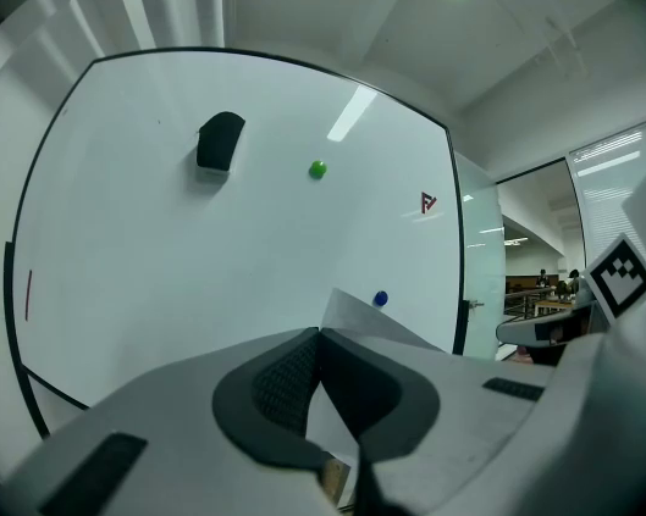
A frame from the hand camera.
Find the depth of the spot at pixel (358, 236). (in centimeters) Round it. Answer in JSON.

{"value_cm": 35}

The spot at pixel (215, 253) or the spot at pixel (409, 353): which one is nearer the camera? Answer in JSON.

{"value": "spot at pixel (409, 353)"}

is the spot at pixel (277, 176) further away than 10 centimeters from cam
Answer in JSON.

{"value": true}

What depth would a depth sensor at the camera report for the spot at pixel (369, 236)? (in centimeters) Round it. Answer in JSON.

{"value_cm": 36}

